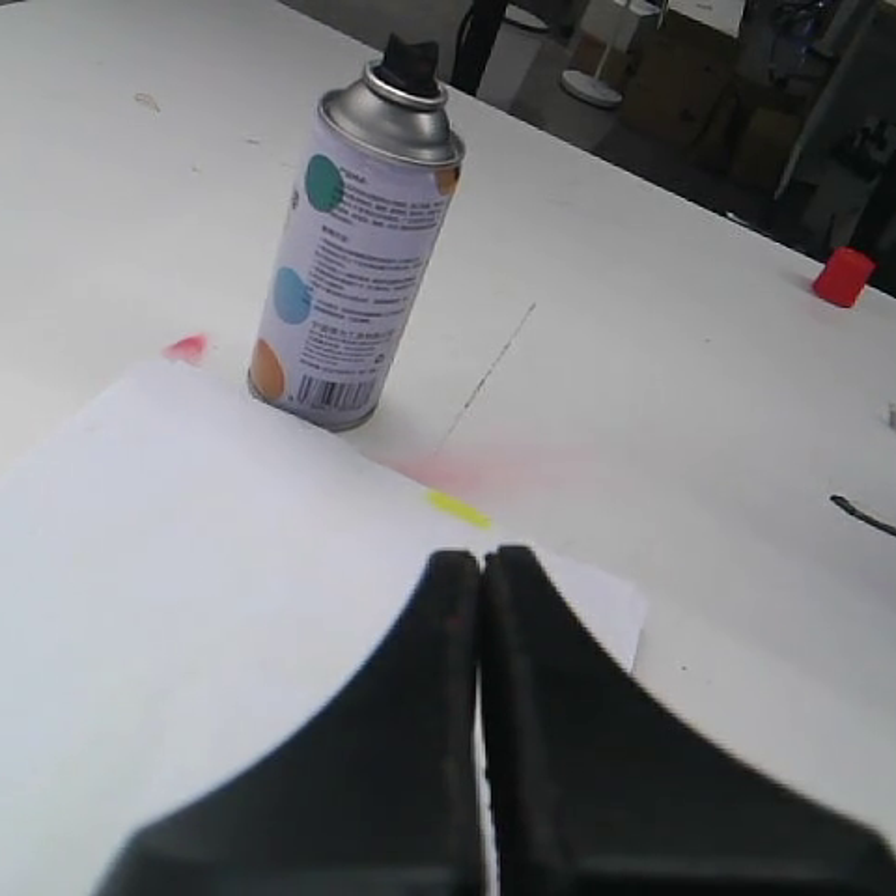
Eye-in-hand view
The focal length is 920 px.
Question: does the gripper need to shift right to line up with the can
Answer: No

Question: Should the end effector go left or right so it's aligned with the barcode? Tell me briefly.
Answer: Left.

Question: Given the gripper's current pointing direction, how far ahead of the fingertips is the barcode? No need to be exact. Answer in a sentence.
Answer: That'd be 265 millimetres.

